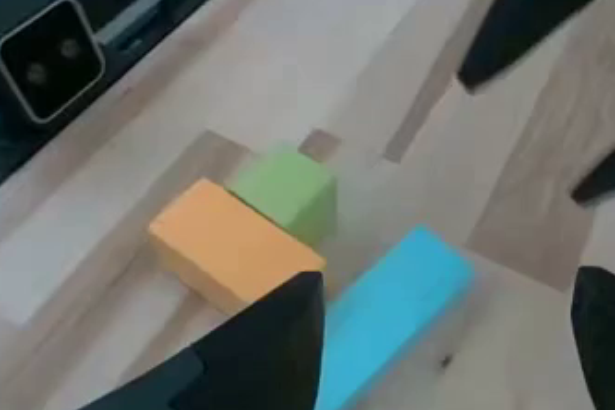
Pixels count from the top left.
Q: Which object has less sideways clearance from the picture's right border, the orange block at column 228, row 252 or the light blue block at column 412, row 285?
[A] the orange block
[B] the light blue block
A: B
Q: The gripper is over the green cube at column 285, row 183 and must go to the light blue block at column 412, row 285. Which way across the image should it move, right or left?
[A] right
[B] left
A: A
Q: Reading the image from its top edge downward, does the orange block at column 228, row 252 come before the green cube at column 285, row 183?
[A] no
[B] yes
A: A
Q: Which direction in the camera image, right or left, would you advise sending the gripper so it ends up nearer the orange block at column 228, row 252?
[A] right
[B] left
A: B
